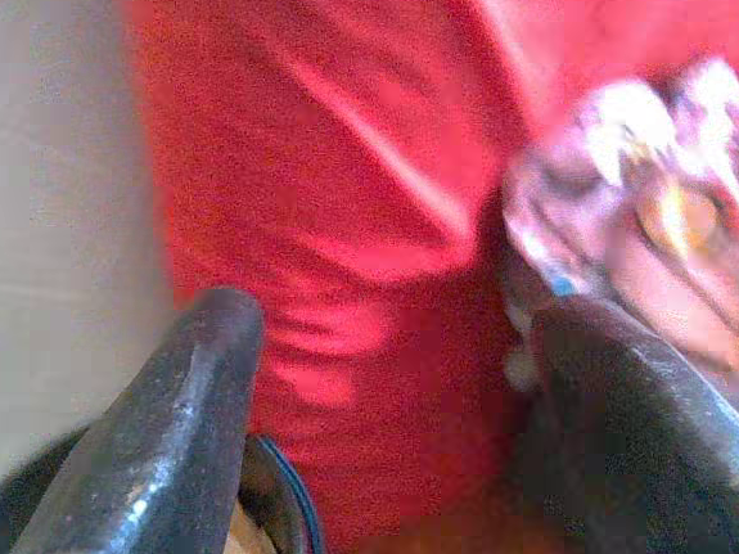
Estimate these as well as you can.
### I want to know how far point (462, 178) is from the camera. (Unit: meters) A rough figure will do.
The camera is 0.41 meters from point (462, 178).

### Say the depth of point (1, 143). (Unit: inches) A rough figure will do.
14 inches or so.

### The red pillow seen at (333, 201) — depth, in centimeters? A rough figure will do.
I'd say 33 centimeters.

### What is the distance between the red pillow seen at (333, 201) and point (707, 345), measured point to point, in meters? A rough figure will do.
Estimated: 0.31 meters.

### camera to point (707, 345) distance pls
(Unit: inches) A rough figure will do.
It's about 15 inches away.

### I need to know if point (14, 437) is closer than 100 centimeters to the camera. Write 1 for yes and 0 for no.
1

